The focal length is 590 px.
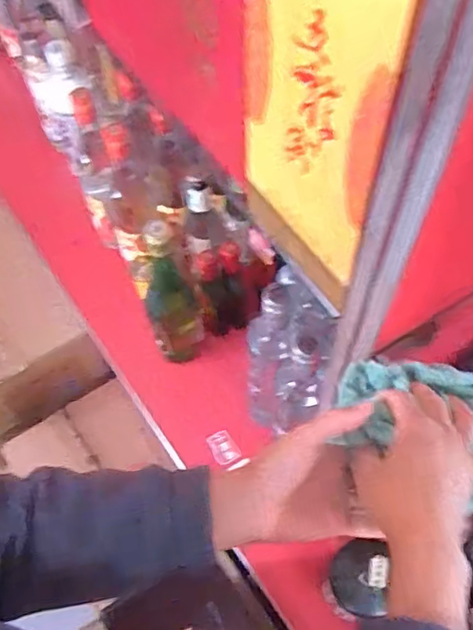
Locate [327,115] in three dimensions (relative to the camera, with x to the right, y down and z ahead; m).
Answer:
(0.058, -0.120, 0.411)

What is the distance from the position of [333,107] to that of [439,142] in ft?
0.277

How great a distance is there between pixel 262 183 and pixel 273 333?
0.687 ft

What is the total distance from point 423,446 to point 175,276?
0.503m

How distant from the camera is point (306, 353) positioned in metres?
0.616

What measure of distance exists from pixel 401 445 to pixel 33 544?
24.6 centimetres

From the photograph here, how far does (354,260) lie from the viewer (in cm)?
45.9

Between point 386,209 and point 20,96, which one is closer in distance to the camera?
point 386,209

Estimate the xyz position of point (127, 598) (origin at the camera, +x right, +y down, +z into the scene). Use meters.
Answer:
(-0.110, 0.282, 0.551)

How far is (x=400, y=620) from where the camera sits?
299 millimetres

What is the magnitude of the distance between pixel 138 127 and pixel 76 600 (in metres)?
0.738

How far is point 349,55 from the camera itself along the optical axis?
0.375 m

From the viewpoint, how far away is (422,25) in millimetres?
305

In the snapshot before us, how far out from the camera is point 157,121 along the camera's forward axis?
2.780 ft

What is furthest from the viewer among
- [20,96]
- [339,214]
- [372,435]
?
[20,96]

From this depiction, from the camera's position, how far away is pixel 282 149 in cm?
47.6

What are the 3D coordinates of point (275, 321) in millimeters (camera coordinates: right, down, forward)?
(45, 12, 679)

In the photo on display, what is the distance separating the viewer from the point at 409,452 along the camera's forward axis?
0.376 m

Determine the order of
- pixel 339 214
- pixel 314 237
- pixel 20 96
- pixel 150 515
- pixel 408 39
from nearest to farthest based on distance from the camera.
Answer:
pixel 408 39, pixel 150 515, pixel 339 214, pixel 314 237, pixel 20 96

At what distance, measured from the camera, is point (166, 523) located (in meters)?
0.365

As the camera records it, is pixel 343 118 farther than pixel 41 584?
Yes

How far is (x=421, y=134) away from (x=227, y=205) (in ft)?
2.192

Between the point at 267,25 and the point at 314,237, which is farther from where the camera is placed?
the point at 314,237
